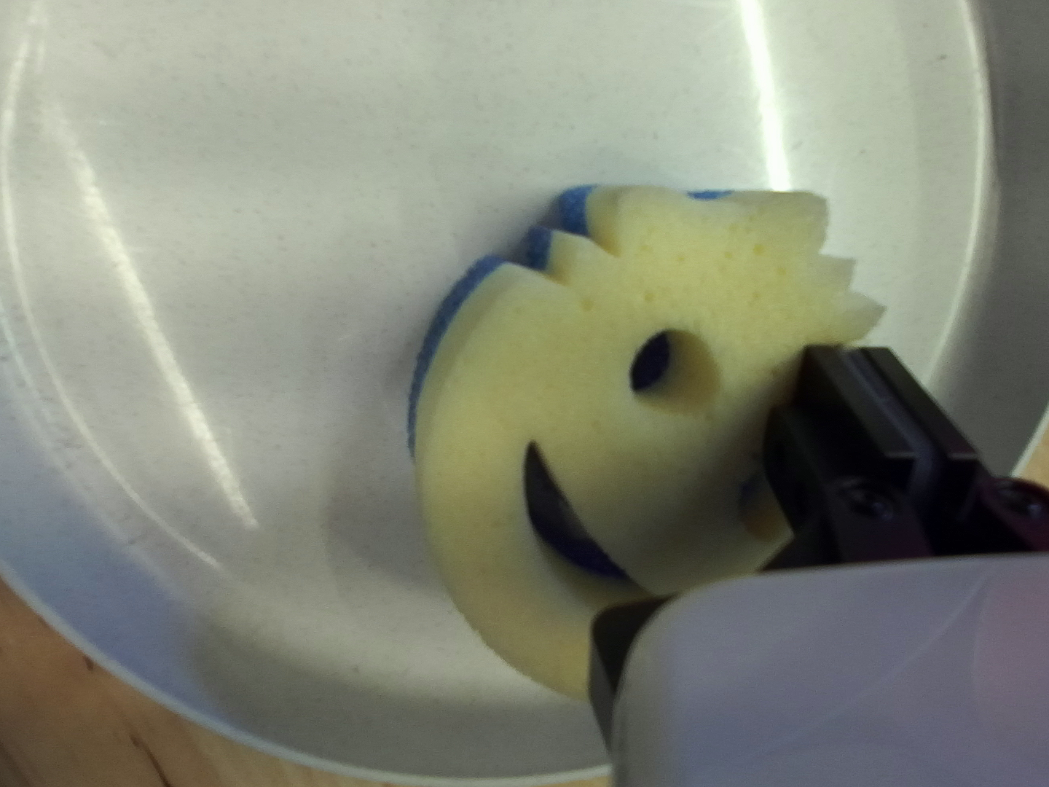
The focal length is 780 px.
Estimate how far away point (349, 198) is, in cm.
15.8
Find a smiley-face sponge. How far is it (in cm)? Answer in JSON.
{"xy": [607, 361], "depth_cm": 14.1}
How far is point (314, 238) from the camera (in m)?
0.158
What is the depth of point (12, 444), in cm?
14.9
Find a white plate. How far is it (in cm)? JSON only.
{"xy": [175, 192], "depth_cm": 15.0}
